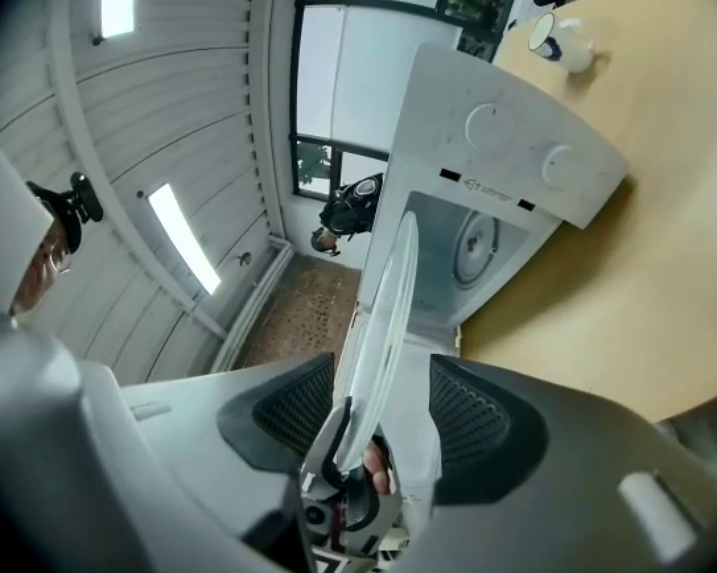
Query: Estimate, in the real 3D scene, the distance from the point at [470, 149] to the point at [229, 247]. No need to be exact. Don't use digits.
Result: three hundred nineteen centimetres
Query: Of the point at [287, 271] and the point at [229, 247], which lies nearer to the camera?
Result: the point at [229, 247]
Query: Could you check which is nearer to the camera, the point at [470, 149] or the point at [198, 272]?
Result: the point at [470, 149]
Query: So is the point at [416, 136] further from the camera than 30 centimetres, would you say? Write 1 for yes and 0 for no.
Result: 0
Query: The point at [398, 186] — depth? No need to be exact. Don't use digits.
Result: twenty centimetres
Query: Work out how far the point at [425, 260] is from the camera's viewpoint. No need to be exact. Don't use digits.
Result: fifty-three centimetres
